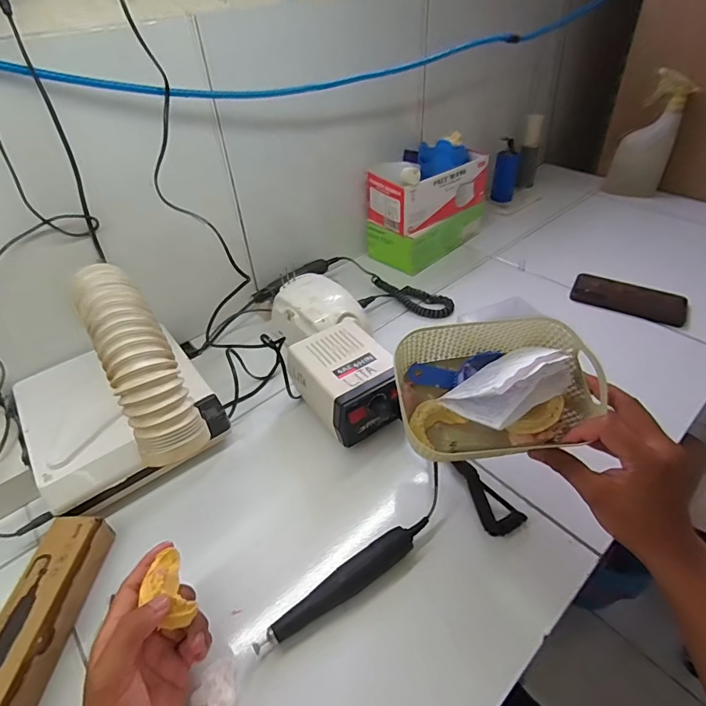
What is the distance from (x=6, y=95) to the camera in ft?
1.350

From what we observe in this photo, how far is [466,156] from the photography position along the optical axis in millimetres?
770

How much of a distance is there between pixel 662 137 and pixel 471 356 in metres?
0.844

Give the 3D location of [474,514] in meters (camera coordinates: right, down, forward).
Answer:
(0.125, 0.166, 0.454)

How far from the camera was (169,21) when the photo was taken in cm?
48.7

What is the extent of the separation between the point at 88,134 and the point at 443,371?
0.444m

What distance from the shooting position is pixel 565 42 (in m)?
0.989

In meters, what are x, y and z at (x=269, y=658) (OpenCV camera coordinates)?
(-0.071, 0.263, 0.380)

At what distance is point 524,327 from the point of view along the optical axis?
0.410m

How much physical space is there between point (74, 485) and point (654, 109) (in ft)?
4.009

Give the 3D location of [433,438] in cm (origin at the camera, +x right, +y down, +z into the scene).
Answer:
(8.0, 8.5, 44.3)

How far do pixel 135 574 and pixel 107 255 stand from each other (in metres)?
0.374

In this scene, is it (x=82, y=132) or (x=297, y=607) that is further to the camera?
(x=82, y=132)

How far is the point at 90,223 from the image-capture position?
0.517 metres

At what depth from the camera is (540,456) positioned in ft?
1.299

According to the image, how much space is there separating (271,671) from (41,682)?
18.5cm

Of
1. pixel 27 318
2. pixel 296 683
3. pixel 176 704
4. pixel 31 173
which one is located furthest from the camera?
pixel 27 318

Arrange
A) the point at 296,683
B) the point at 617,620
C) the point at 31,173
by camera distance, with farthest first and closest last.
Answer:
the point at 617,620 > the point at 31,173 > the point at 296,683

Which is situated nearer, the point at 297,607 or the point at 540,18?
the point at 297,607

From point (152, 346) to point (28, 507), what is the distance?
274mm

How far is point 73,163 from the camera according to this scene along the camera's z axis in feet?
1.532

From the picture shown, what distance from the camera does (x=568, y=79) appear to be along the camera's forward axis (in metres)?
1.029

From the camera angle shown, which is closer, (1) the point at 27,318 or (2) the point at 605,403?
(2) the point at 605,403
